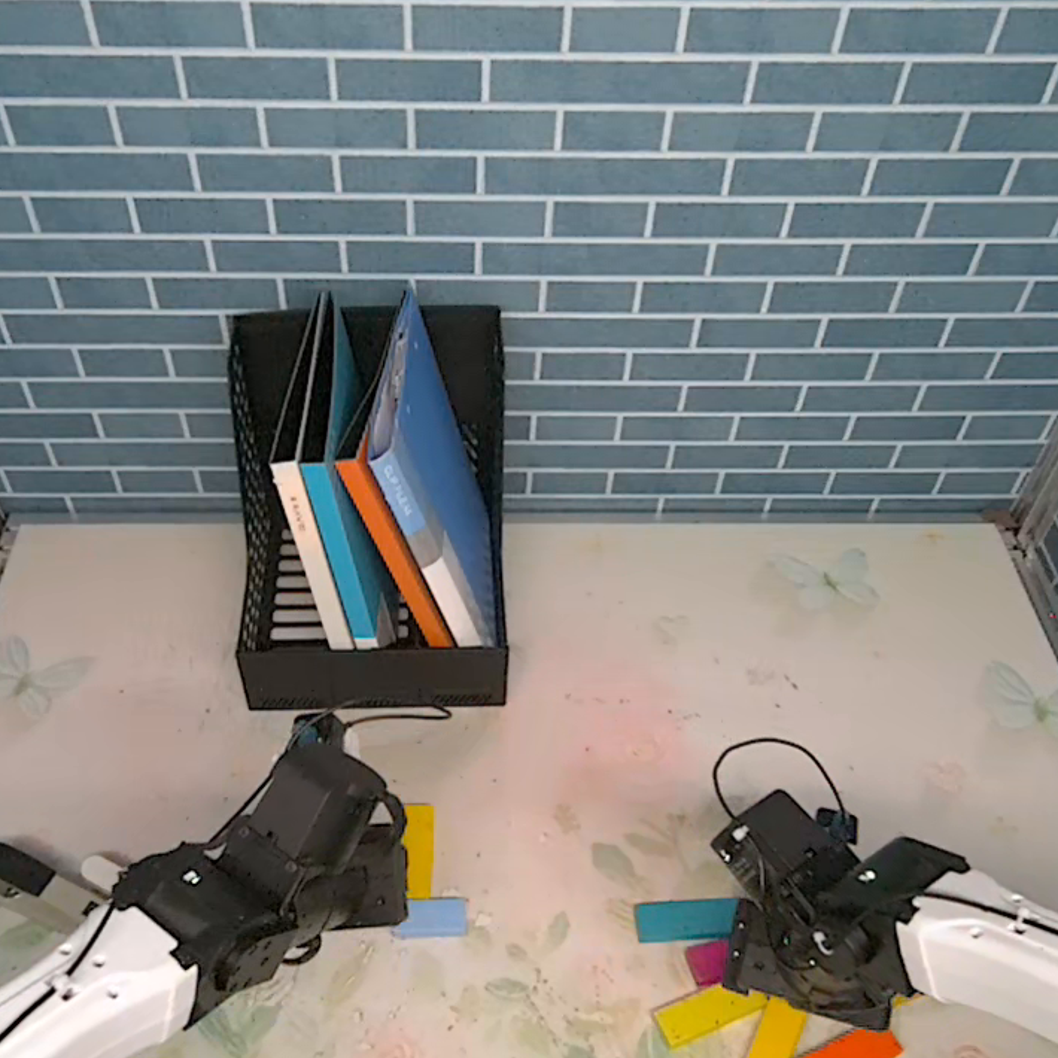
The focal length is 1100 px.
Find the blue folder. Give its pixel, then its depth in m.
(429, 473), 1.045 m
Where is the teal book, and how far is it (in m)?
(344, 525), 0.898 m
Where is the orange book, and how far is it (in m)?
(364, 486), 0.878 m
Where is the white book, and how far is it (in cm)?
(294, 486), 86.0 cm
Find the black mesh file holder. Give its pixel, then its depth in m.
(280, 647), 1.097 m
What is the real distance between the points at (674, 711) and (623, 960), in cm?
26.2
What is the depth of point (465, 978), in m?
0.905
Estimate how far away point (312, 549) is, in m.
0.912
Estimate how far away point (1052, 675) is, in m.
1.115
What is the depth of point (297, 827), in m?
0.621
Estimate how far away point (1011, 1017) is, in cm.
56.7
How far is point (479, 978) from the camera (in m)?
0.906
